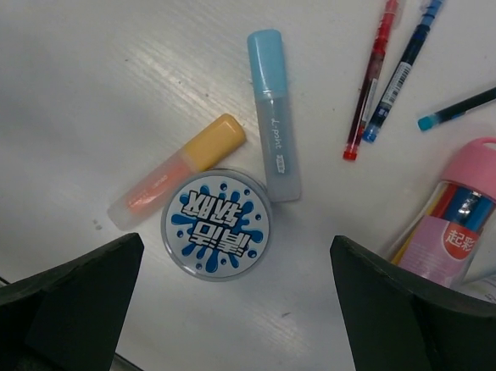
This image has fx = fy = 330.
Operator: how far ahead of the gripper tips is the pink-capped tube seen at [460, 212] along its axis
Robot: 5.0 centimeters
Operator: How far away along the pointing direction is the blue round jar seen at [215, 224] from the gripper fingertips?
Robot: 2.8 centimeters
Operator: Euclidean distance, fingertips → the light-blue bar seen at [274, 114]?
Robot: 11.4 centimeters
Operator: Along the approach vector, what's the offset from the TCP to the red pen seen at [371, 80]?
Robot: 13.2 centimeters
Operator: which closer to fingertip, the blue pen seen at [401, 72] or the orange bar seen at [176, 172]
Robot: The orange bar
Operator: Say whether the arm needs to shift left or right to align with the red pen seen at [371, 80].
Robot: Right
